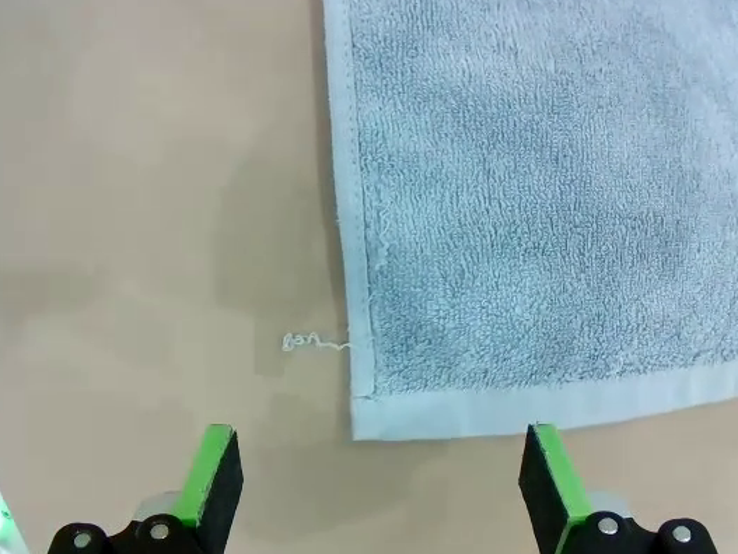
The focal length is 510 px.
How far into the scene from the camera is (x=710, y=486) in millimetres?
190

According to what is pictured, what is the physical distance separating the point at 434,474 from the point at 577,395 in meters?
0.06

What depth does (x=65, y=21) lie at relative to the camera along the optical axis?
14.0 centimetres

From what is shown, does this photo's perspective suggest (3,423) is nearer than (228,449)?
No

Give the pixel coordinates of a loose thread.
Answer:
[312, 340]

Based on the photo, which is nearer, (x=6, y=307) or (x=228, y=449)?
(x=228, y=449)

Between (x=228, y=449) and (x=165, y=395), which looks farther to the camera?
(x=165, y=395)

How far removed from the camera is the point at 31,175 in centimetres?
15.2

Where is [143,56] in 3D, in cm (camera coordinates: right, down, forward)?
(-7.3, -7.3, 14.5)

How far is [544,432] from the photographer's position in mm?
121

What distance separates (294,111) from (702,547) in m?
0.16

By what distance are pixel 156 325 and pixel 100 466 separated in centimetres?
7.2

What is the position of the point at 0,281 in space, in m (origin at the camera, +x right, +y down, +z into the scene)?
(-0.141, 0.000, 0.159)

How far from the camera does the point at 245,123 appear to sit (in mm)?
152

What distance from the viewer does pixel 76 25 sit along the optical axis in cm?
14.1

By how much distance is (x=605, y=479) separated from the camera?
18.5 cm

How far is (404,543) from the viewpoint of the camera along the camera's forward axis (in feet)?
0.62

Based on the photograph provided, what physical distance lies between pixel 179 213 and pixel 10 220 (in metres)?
0.07
